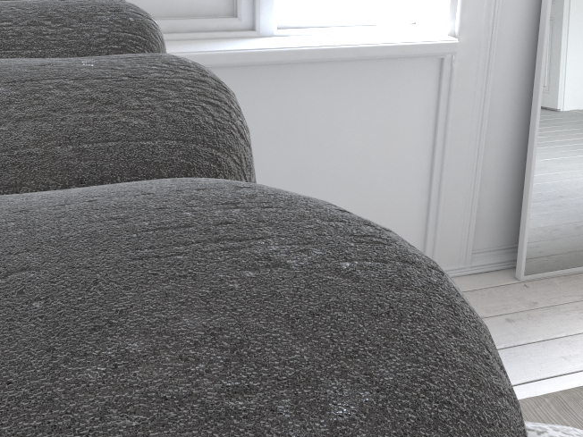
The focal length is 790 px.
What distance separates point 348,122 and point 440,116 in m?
0.31

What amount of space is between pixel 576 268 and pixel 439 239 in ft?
1.72

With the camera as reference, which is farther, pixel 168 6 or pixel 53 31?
pixel 168 6

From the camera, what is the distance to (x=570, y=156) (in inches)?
103

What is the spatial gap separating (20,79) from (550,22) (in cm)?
238

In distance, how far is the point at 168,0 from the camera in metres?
2.25

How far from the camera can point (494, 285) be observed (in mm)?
2664

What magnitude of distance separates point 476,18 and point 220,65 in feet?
2.68

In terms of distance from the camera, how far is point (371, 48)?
88.2 inches

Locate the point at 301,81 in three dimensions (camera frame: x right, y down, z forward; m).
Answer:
(0.03, -0.40, 2.31)

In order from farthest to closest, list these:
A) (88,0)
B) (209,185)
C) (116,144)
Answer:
(88,0)
(116,144)
(209,185)

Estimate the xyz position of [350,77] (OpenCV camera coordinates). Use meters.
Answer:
(0.18, -0.42, 2.35)

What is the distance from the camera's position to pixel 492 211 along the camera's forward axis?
8.90ft

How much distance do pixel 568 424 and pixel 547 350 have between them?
1.21 m

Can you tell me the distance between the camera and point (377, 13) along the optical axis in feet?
7.93

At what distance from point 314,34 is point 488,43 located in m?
0.55

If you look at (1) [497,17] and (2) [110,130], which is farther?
(1) [497,17]

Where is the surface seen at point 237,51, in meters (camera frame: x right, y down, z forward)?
(-0.14, -0.44, 2.12)

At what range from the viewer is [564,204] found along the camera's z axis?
8.73ft

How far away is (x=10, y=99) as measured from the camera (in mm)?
265

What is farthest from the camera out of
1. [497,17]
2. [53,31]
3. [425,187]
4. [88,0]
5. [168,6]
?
[425,187]

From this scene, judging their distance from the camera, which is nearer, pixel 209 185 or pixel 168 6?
pixel 209 185

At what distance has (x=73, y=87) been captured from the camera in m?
0.28
